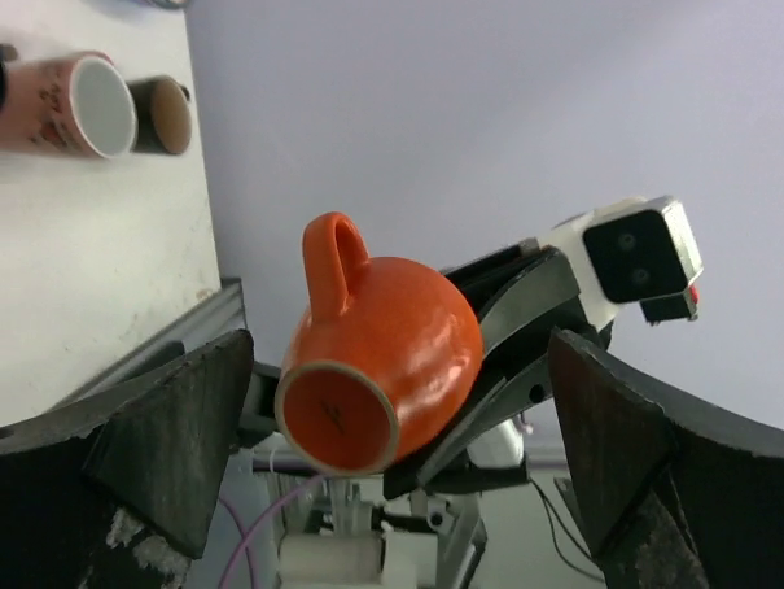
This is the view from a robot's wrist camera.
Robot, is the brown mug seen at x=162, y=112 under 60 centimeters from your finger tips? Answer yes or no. Yes.
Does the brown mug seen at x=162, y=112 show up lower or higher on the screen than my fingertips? Higher.
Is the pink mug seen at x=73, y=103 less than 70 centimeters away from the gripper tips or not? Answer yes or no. Yes.
